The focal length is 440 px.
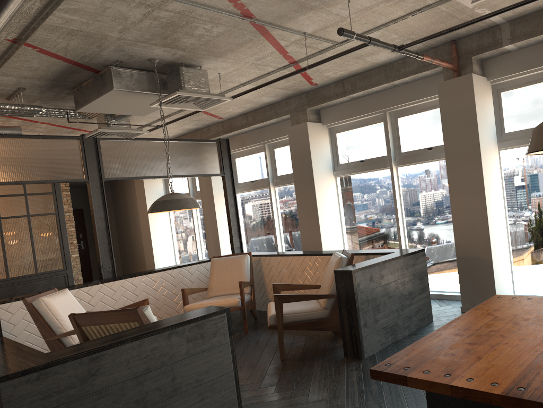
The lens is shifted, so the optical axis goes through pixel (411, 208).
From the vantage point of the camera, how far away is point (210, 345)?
9.46 ft

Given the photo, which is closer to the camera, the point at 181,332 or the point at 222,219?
the point at 181,332

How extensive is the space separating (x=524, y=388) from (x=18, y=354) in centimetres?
273

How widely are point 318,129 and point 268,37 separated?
2478 mm

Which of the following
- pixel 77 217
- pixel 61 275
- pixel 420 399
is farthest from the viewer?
pixel 77 217

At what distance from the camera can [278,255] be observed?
609 cm

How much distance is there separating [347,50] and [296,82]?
7.25ft

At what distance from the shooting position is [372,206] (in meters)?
6.57

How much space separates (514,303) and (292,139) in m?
5.18

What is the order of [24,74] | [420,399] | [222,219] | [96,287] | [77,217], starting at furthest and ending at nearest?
[77,217] > [222,219] > [96,287] > [24,74] > [420,399]

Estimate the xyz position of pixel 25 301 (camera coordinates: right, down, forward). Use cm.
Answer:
(-357, 86, 409)

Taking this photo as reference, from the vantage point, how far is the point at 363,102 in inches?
246

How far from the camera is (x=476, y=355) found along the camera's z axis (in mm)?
1746

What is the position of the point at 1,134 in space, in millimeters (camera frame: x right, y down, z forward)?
(-4909, -881, 5278)

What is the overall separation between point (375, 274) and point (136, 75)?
3325mm

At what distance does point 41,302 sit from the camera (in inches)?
163

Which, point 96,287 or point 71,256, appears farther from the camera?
point 71,256

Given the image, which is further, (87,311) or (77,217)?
(77,217)

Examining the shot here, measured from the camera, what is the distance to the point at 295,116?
265 inches

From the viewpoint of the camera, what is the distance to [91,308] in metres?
5.27

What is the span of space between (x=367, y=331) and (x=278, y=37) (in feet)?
9.65

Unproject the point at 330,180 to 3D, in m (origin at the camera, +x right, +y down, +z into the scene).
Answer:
(-1.25, -0.42, 6.81)

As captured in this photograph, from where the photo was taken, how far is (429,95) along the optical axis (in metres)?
5.59
